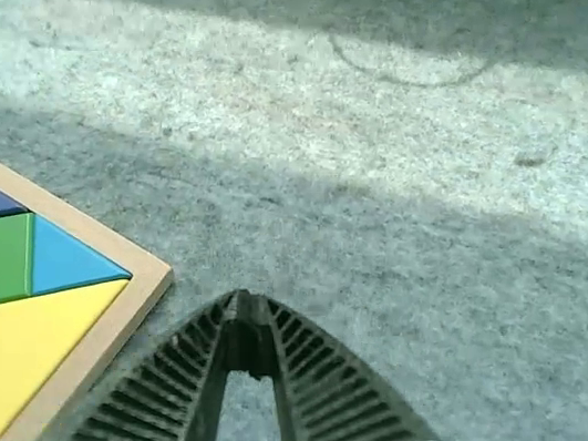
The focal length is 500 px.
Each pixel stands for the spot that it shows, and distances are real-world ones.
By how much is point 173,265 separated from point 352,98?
0.399 ft

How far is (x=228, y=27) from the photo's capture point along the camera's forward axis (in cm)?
27.5

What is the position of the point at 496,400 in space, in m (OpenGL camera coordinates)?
(0.069, -0.061, -0.173)

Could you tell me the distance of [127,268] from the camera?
185mm

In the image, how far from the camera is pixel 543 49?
0.887 feet

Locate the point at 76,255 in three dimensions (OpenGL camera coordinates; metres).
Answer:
(-0.081, -0.013, -0.186)

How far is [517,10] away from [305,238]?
19.6 cm

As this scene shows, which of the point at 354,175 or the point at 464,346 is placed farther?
the point at 354,175

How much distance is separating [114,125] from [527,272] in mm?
191

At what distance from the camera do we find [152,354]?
0.100 meters

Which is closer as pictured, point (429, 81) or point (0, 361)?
point (0, 361)

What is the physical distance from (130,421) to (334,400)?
0.116 ft

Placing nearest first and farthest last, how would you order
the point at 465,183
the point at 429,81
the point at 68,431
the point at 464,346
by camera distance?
the point at 68,431 → the point at 464,346 → the point at 465,183 → the point at 429,81

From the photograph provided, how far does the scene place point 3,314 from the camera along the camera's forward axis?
17.3 cm

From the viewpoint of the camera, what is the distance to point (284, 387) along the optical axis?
96mm

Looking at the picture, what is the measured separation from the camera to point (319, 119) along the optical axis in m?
0.240

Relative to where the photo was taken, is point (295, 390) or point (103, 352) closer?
point (295, 390)

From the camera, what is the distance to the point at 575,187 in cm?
22.2

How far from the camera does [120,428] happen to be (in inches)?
3.21

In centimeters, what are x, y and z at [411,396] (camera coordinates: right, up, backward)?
(4.0, -6.0, -17.3)

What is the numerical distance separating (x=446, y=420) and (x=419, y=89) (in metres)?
0.157

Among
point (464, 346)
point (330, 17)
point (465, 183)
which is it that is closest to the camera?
point (464, 346)

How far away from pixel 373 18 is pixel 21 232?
21.1 centimetres
